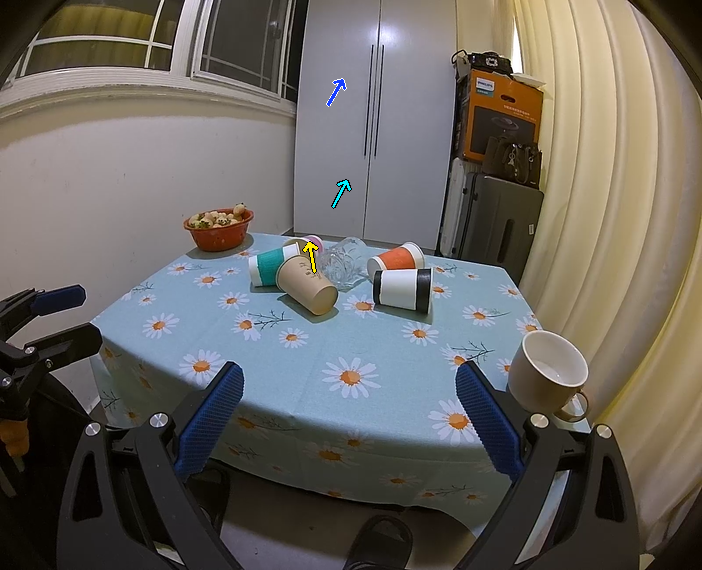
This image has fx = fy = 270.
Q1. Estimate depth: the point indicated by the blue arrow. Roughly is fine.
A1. I'd estimate 133 cm.

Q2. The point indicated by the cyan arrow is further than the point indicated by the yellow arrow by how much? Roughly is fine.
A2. Something like 118 cm.

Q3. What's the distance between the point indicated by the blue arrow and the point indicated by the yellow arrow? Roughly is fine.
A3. Around 151 cm.

